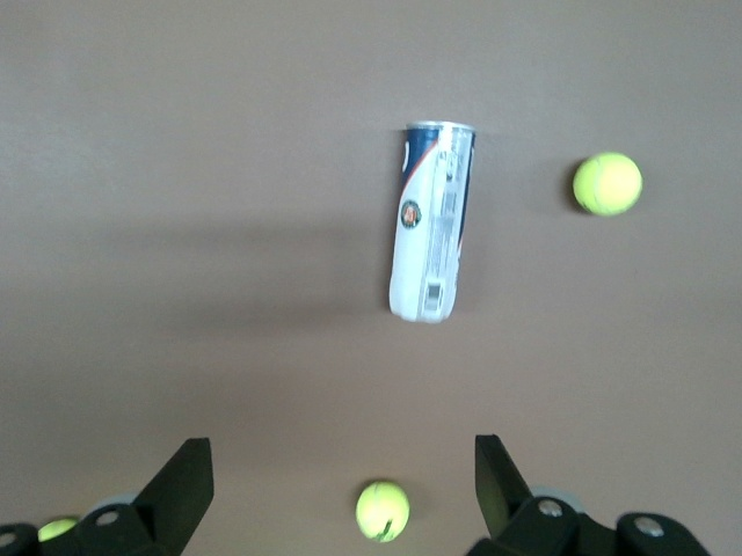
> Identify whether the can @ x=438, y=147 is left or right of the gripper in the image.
right
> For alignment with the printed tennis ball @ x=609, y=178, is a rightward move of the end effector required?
yes
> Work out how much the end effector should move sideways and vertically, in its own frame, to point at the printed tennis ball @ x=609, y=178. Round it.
26 cm to the right; 13 cm up
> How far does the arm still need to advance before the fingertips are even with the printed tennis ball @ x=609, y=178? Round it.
about 32 cm
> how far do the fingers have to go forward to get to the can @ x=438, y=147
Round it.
about 30 cm
